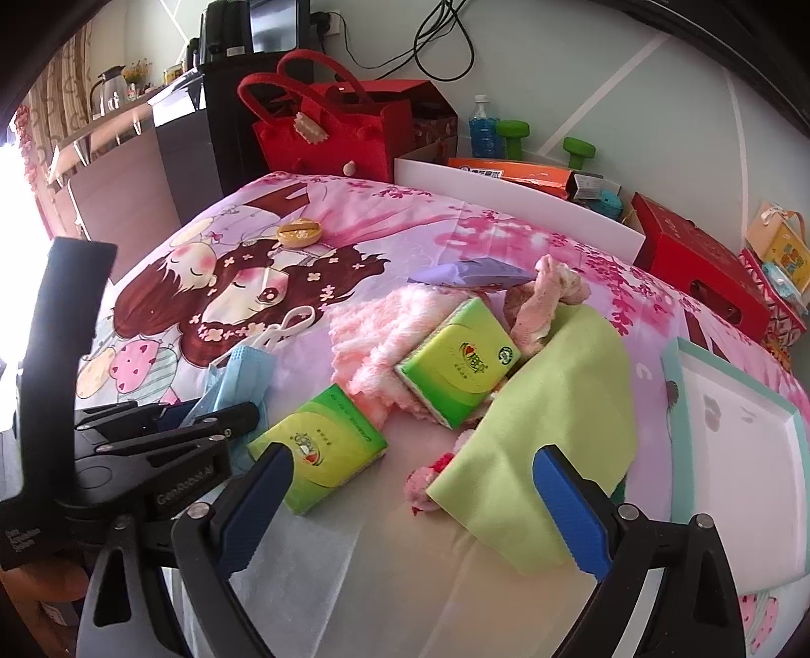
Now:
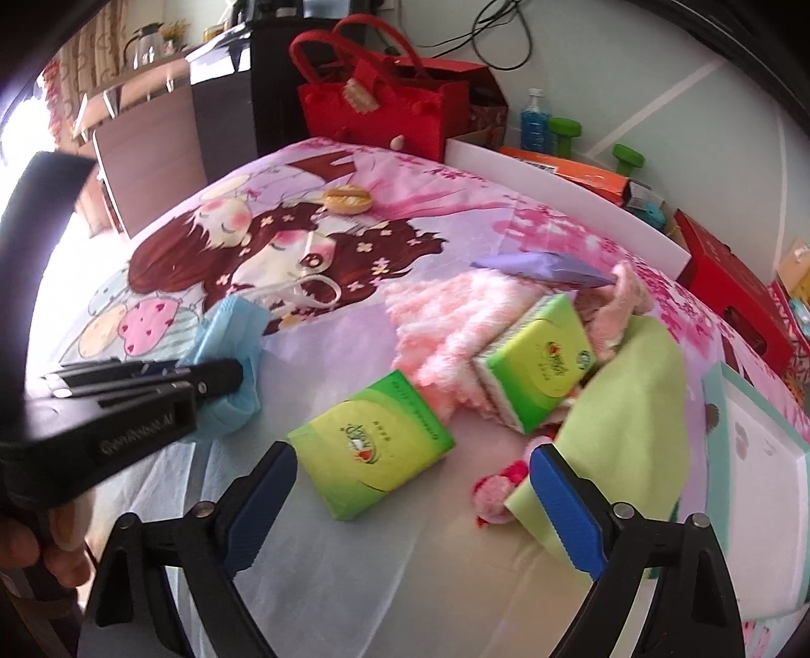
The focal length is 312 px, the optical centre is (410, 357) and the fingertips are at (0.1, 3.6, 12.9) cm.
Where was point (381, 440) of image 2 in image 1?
[323, 445]
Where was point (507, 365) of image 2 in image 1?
[420, 370]
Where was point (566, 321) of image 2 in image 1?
[481, 322]
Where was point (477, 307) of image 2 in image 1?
[401, 321]
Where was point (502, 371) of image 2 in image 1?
[416, 375]
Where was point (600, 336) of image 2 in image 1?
[523, 331]
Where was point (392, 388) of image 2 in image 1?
[330, 399]
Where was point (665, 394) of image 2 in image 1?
[593, 376]
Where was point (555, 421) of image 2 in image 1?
[481, 415]
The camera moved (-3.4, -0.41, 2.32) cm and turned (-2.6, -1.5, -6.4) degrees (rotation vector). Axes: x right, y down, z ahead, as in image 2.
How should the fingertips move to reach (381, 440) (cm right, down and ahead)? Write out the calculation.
Match in image 1: (323, 445)
Lens distortion: too large to triangulate
Depth ≈ 13.0 cm
Right of the camera = (x − centre x) × depth ÷ focal length = (381 − 410) × 13.0 ÷ 312 = -1.2 cm
Down from the camera = (y − centre y) × depth ÷ focal length = (440 − 357) × 13.0 ÷ 312 = 3.5 cm
Offset = (right, down, depth) − fingertips = (-1.2, 3.5, 13.0) − (0.1, 3.6, 12.9) = (-1.3, -0.1, 0.1) cm
Between the fingers? yes
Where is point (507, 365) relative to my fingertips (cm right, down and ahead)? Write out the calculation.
Match in image 1: (420, 370)
Lens distortion: small
Without the rotation = (420, 370) rotated by (2.6, 1.5, 6.4) degrees = (427, 357)
Parallax in x = 427 − 507 = -80 px
Pixels from centre = 427 − 410 = 17 px
Depth = (focal length × move right − pixels from centre × move ahead) ÷ parallax = (312 × (-3.4) − 17 × 2.32) ÷ (-80) = (-1060.8 − 39.44) ÷ (-80) = -1100.24 ÷ (-80) = 13.8 cm
Right of the camera = (x − centre x) × depth ÷ focal length = (507 − 410) × 13.8 ÷ 312 = 4.3 cm
Down from the camera = (y − centre y) × depth ÷ focal length = (365 − 357) × 13.8 ÷ 312 = 0.4 cm
Offset = (right, down, depth) − fingertips = (4.3, 0.4, 13.8) − (0.1, 3.6, 12.9) = (4.2, -3.2, 0.9) cm
Between the fingers? no
